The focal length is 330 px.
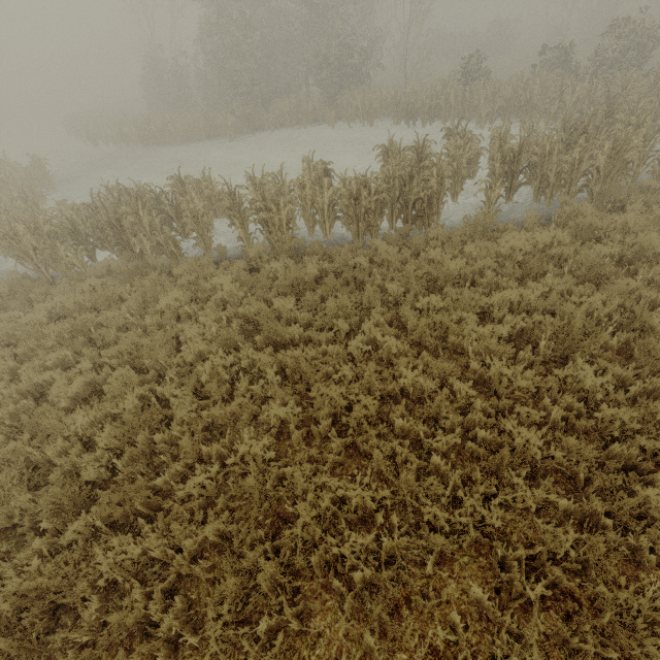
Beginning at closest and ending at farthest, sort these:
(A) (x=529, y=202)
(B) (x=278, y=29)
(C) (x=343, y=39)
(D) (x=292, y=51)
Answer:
(A) (x=529, y=202) → (C) (x=343, y=39) → (B) (x=278, y=29) → (D) (x=292, y=51)

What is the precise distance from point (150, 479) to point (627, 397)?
7034 mm

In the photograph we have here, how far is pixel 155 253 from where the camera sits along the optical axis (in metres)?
10.2

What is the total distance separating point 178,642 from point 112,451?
277 centimetres

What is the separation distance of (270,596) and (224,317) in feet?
16.5

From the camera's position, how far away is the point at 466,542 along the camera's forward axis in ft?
12.0

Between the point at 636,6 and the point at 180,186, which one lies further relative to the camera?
the point at 636,6

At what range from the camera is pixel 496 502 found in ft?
12.1

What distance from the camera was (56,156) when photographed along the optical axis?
28.7 m

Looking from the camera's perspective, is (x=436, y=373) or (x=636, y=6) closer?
(x=436, y=373)

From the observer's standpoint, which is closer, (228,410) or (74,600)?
(74,600)

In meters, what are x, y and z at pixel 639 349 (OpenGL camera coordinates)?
(5.00, -0.31, -5.33)

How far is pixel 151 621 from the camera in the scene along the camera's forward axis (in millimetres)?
3650

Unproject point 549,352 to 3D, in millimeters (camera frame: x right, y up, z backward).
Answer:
(3572, -361, -5379)

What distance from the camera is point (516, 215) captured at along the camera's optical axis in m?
9.59

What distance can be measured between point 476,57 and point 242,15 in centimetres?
1472

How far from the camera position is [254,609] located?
3.60 m

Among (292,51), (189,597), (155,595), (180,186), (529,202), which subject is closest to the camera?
(155,595)

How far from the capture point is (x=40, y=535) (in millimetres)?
4504

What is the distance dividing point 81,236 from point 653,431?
46.0ft

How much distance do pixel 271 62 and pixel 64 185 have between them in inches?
666
